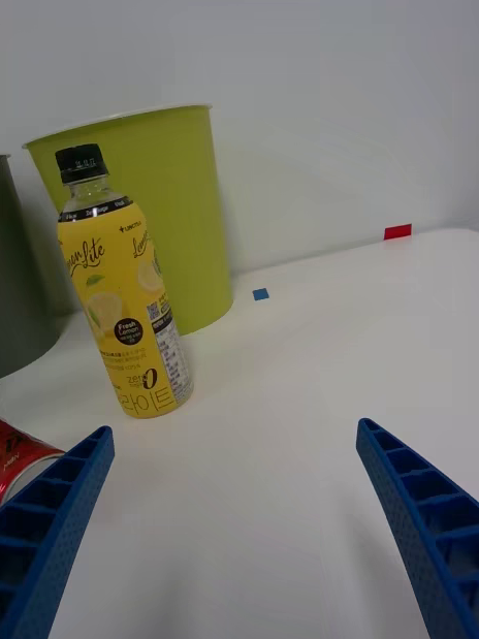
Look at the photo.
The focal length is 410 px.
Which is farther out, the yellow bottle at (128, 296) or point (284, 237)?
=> point (284, 237)
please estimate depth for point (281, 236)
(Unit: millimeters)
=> 618 mm
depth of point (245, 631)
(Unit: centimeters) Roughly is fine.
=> 17 cm
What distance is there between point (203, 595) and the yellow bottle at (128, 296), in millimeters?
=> 184 mm
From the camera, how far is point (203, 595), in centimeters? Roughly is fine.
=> 19 cm
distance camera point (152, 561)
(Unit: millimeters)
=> 213 mm
